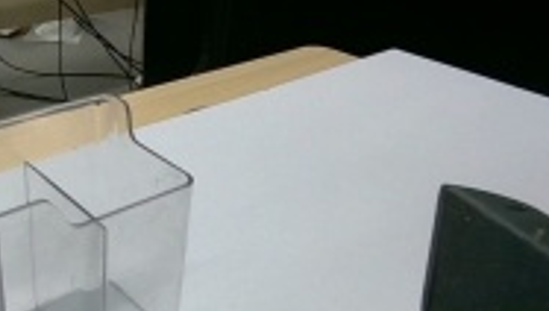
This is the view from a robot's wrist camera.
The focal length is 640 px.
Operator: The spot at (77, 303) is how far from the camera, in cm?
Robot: 21.6
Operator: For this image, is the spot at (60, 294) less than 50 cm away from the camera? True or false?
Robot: True.
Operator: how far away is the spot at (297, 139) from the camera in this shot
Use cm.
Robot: 49.3
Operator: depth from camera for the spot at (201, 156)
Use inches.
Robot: 17.5
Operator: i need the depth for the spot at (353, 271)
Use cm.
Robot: 35.4
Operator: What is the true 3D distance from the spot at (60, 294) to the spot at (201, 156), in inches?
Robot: 9.5
